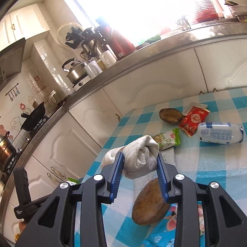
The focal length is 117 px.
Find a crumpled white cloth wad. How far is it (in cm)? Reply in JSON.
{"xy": [140, 157], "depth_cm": 10.4}
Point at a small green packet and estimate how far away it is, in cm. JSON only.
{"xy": [167, 141], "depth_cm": 25.0}
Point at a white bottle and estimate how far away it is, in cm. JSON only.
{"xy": [220, 133], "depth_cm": 17.6}
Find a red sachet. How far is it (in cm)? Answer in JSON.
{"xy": [194, 119], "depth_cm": 26.0}
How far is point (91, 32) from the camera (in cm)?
61.4
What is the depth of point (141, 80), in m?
0.406
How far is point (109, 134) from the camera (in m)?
0.731
